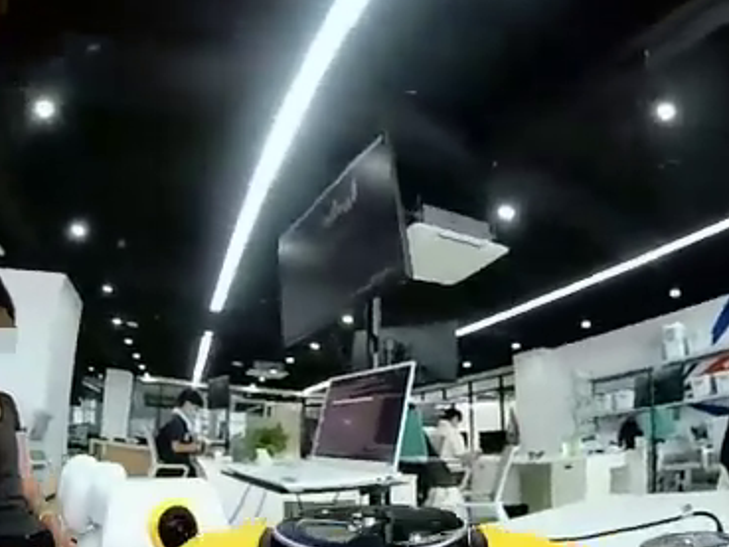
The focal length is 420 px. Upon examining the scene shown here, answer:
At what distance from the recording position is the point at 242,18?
79.72 inches

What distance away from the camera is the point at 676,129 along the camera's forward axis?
2.374 meters

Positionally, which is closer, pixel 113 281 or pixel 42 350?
pixel 42 350

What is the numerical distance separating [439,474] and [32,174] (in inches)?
165.07

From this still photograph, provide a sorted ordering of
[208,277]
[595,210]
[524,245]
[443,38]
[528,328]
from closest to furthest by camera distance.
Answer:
1. [443,38]
2. [595,210]
3. [524,245]
4. [208,277]
5. [528,328]

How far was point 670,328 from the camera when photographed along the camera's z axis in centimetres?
410.7

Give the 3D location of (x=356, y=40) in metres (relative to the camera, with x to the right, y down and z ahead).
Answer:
(-0.054, -1.439, 2.271)

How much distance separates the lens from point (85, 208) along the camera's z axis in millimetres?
3474

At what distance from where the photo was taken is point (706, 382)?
3527 millimetres

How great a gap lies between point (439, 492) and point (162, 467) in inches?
87.70

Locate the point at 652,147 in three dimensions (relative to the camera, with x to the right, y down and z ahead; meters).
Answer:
(2.212, -1.097, 2.600)

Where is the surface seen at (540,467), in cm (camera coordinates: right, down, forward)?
(156.5, 165.9, 315.4)

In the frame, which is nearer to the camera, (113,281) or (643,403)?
(643,403)

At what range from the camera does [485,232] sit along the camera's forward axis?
3375mm

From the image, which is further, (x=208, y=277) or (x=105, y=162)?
(x=208, y=277)

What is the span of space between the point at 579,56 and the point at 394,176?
2.153 meters

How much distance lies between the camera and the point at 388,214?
840mm

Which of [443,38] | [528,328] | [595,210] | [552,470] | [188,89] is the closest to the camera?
[443,38]

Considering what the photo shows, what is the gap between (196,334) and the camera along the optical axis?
246.12 inches

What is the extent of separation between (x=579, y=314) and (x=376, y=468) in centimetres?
514.8

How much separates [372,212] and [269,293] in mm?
4571

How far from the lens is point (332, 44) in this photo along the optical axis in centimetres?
166.6

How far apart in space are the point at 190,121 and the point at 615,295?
5071 mm
